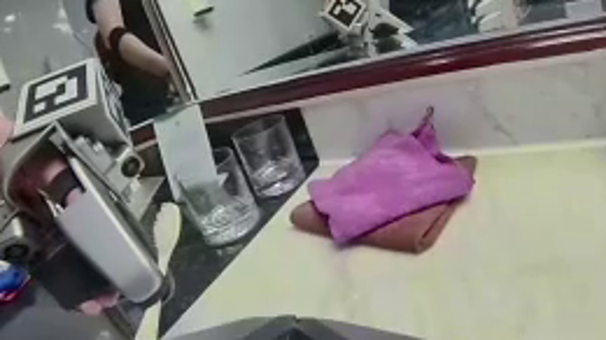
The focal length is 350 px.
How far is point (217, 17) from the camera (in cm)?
109.9
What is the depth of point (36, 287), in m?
0.435
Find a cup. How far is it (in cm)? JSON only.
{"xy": [220, 206], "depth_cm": 39.0}
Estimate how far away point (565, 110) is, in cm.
31.7
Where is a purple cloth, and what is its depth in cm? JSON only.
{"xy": [402, 173], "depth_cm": 36.2}
